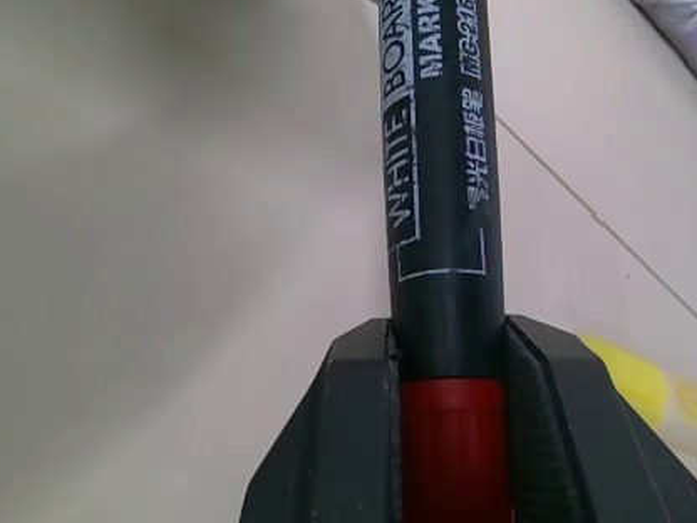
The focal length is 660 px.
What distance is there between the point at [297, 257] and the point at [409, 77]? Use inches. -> 3.2 in
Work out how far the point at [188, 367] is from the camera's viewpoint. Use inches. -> 5.5 in
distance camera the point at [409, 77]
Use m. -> 0.097 m
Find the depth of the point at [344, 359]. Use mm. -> 79 mm
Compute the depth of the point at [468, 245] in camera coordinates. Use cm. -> 9.1 cm
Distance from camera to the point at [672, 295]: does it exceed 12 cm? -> yes
